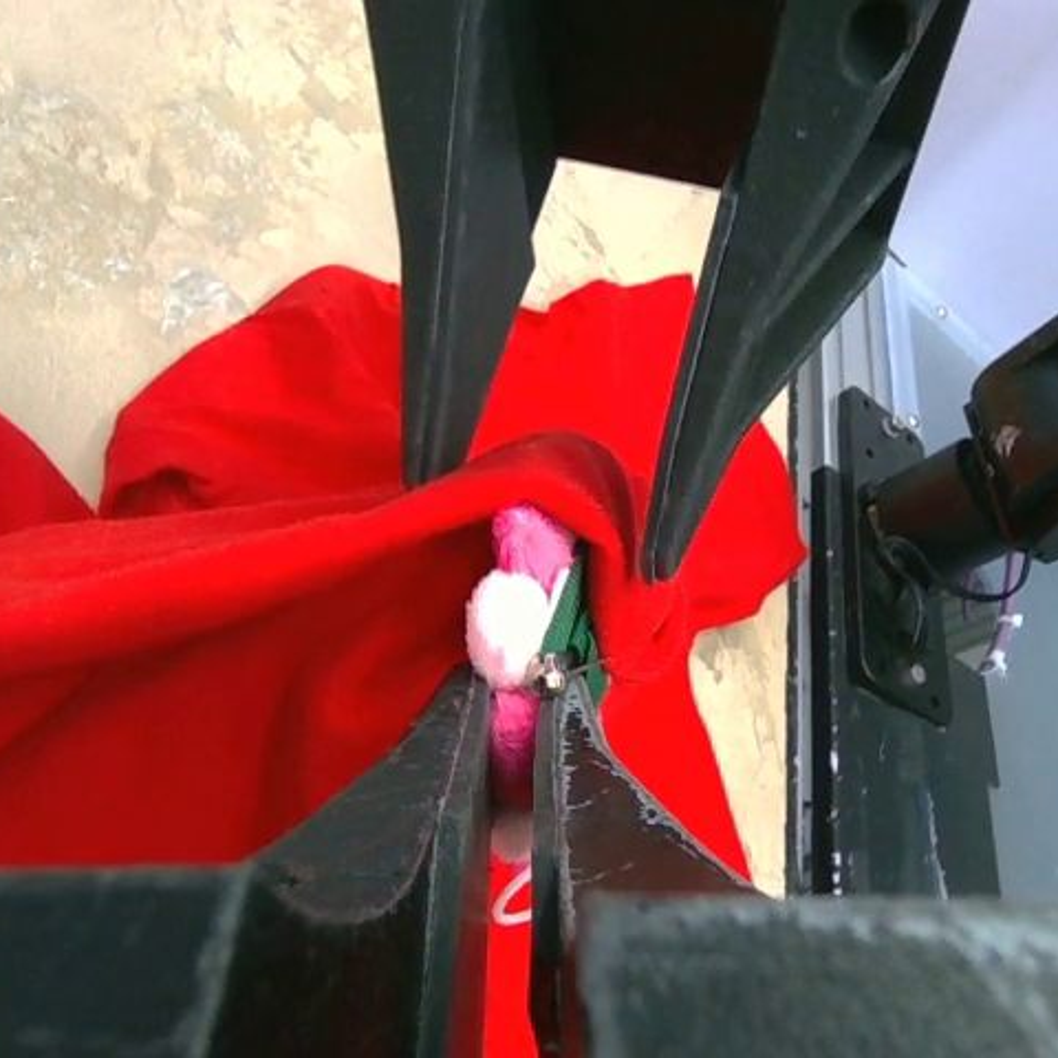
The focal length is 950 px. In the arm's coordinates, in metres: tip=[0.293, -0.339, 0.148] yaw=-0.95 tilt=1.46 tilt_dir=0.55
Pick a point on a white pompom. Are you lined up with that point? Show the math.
White pompom: at (508, 607)
Going straight down, the gripper lands at: (230, 876)
Offset right in the picture ~ -0.012 m (measured in the arm's xy plane; from this camera angle, the point appears right of the landing spot)
Offset up in the picture ~ 0.005 m
Picture right, in the arm's axes = (cos(yaw), sin(yaw)) = (cos(-0.95), sin(-0.95)) = (0.582, -0.813)
Picture up, in the arm's axes = (-sin(yaw), cos(yaw)) = (0.813, 0.582)
Move = offset right * picture right + offset up * picture up = -0.012 * (0.582, -0.813) + 0.005 * (0.813, 0.582) = (-0.003, 0.013) m
Goal = tip + move = (0.293, -0.339) + (-0.003, 0.013) = (0.290, -0.326) m
Distance to move = sqrt((-0.003)**2 + 0.013**2) = 0.013 m
Lined up (within 0.02 m)? 0.013 < 0.02, so yes
